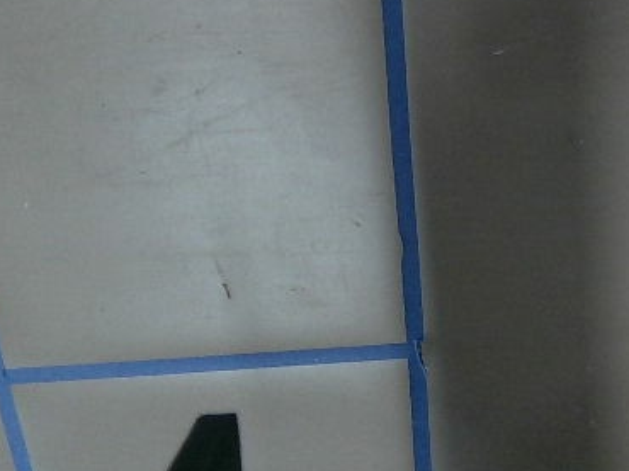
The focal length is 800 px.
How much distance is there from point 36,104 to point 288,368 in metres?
0.199

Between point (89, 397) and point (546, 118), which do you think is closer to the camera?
point (546, 118)

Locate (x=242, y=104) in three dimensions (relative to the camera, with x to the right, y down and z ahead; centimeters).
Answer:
(-3.7, -6.7, 41.2)

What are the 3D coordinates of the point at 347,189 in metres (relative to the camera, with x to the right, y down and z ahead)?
(0.018, -0.025, 0.426)

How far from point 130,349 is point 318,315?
111 millimetres

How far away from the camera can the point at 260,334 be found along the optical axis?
0.467m

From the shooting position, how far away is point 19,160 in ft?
1.435

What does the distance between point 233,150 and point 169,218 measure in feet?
0.177

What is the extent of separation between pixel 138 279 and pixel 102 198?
51mm

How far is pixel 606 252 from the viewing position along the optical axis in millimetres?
426

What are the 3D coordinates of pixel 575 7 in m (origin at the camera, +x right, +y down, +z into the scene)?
(0.129, -0.113, 0.376)

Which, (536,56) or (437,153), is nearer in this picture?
(536,56)

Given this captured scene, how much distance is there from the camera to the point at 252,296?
1.500ft

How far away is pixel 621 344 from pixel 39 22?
35.7 cm

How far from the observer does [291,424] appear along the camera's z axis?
19.29 inches

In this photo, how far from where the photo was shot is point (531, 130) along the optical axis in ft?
1.322

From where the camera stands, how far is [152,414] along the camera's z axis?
49.6cm

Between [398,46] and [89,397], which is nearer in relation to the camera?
[398,46]

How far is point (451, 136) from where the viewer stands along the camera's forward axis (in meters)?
0.409

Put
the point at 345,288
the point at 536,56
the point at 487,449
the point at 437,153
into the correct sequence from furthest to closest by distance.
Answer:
the point at 487,449, the point at 345,288, the point at 437,153, the point at 536,56

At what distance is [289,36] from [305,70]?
0.019 meters

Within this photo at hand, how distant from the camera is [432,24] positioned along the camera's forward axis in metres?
0.387

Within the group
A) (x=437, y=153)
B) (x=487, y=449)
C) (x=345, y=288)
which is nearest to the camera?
(x=437, y=153)
